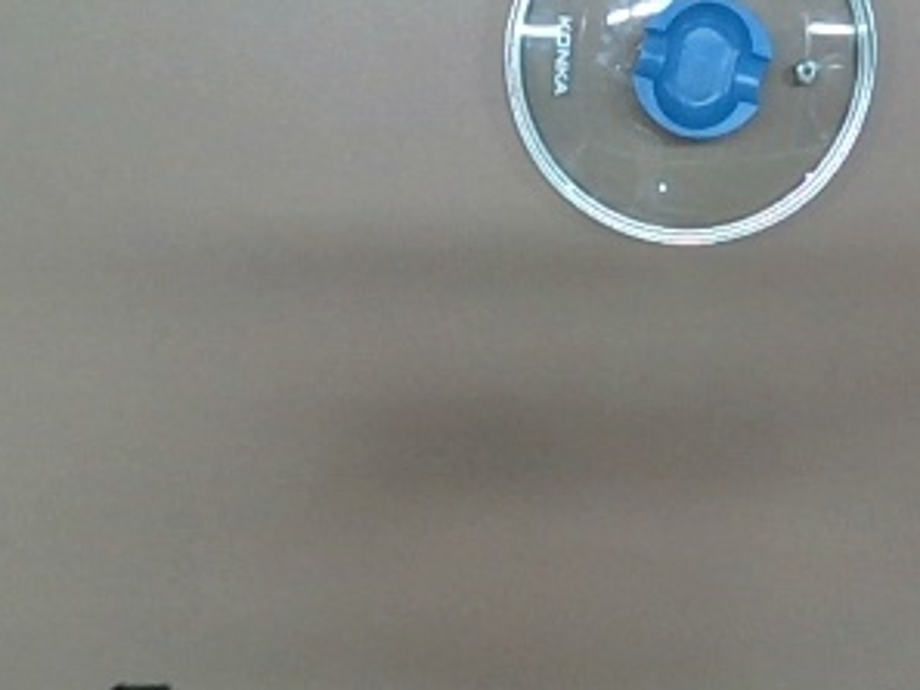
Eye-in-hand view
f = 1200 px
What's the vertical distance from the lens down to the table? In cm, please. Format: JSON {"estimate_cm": 56.8}
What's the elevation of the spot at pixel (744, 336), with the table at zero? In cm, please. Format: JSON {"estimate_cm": 0.0}
